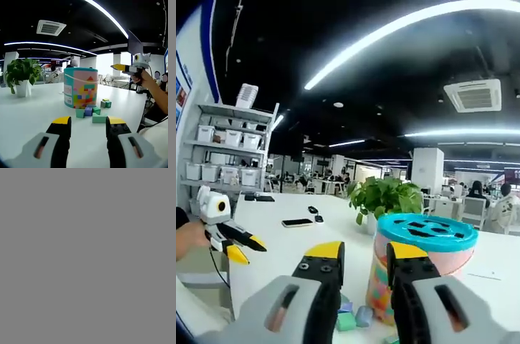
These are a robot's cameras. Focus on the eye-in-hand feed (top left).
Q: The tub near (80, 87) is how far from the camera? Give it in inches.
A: The depth is 13.5in.
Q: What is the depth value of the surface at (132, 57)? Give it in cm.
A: It's roughly 100.6cm from the lens.
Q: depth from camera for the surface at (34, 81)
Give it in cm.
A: Roughly 43.0cm from the viewpoint.
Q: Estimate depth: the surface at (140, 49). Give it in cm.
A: Around 92.8cm.
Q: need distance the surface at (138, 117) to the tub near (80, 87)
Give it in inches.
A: That's roughly 12.3in.
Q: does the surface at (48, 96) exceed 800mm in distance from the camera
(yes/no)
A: no
